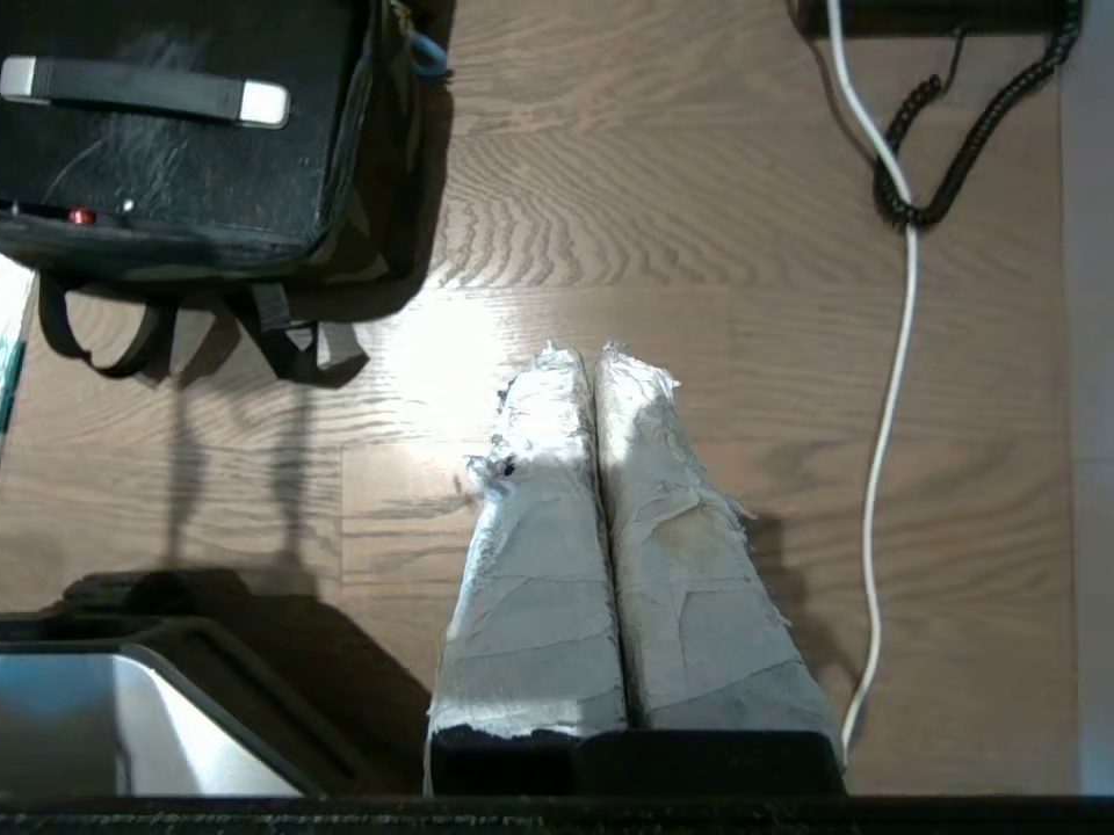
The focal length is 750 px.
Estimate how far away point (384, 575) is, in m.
0.640
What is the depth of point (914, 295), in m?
0.623
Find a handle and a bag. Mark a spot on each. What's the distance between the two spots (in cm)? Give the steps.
Handle: pixel (110, 85), depth ≈ 49.0 cm
Bag: pixel (167, 140), depth ≈ 50.2 cm
Difference across the image ≈ 4.6 cm
Depth difference = 50.2 - 49.0 = 1.2 cm
Straight-line distance = √(difference across the image² + depth difference²) = √(4.6² + 1.2²) = 4.8 cm
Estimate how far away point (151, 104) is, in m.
0.489
